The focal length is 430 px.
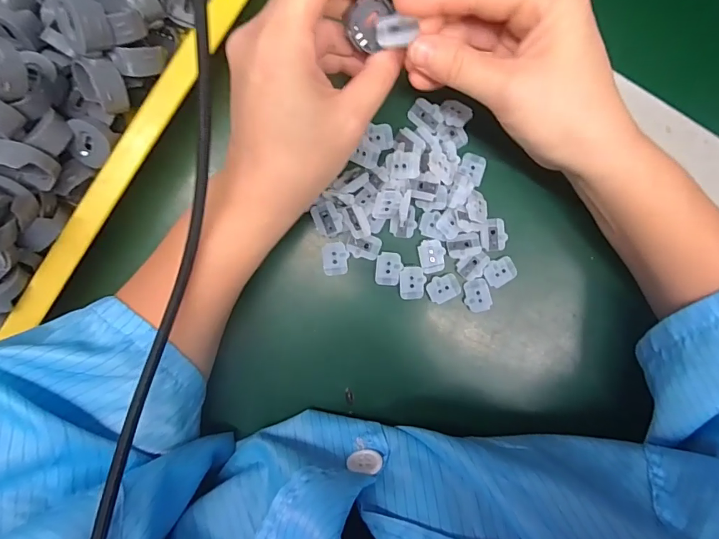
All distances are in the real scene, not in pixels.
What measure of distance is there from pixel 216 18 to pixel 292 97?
90 millimetres

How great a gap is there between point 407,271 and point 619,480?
0.547 feet

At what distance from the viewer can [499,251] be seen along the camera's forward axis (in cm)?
28.0

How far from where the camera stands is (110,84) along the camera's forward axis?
228mm

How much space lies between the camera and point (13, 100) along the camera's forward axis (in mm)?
216

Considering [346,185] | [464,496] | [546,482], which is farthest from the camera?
[346,185]

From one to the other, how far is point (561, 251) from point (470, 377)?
106mm

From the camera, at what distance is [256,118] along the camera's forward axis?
200 millimetres

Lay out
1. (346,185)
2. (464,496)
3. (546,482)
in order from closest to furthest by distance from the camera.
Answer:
(546,482) → (464,496) → (346,185)

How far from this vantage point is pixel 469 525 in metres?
0.21

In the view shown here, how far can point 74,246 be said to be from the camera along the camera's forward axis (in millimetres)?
245

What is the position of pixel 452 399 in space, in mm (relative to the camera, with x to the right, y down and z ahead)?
(64, 87, 282)

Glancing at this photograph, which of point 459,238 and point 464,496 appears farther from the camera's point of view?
point 459,238

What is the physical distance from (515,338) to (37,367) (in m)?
0.26

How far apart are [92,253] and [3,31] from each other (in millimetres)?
122

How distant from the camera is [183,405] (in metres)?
0.24

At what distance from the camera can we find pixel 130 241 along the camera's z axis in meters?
0.26

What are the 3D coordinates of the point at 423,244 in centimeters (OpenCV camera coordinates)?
(4.3, -1.7, 27.8)

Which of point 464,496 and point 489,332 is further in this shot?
point 489,332

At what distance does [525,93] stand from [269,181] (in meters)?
0.13

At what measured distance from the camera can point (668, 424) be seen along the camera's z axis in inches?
9.21

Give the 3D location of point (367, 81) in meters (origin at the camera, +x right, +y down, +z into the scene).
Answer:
(0.005, -0.095, 0.215)

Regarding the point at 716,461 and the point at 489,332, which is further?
the point at 489,332
